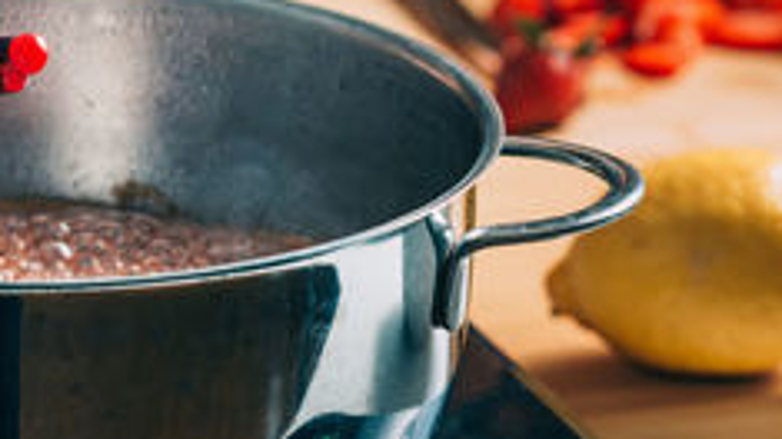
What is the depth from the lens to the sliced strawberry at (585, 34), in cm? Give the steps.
Edges: (539, 35), (622, 24)
Physical size across the view ≈ 2.7 cm
Size in pixels = √((622 − 539)² + (35 − 24)²) = 84 px
Focal length ≈ 3670 px
Depth = focal length × physical size ÷ size in pixels = 3670 × 2.7 ÷ 84 = 118.0 cm
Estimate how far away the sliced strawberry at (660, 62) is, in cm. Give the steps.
Edges: (620, 57), (700, 52)
Physical size across the view ≈ 2.5 cm
Size in pixels = √((700 − 620)² + (57 − 52)²) = 80 px
Depth = focal length × physical size ÷ size in pixels = 3670 × 2.5 ÷ 80 = 114.7 cm
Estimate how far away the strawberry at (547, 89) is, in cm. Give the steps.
Edges: (495, 89), (586, 89)
Physical size across the view ≈ 2.8 cm
Size in pixels = 586 − 495 = 91 px
Depth = focal length × physical size ÷ size in pixels = 3670 × 2.8 ÷ 91 = 112.9 cm
